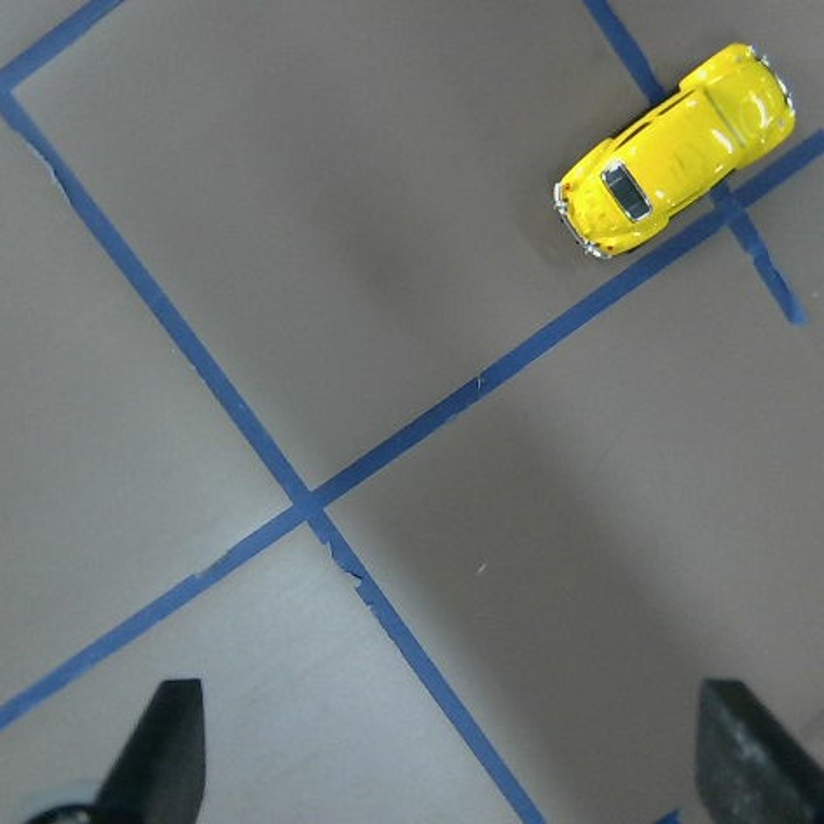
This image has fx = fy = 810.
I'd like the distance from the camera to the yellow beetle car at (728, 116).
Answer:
36.6 cm
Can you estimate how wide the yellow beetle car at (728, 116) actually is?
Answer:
4.6 cm
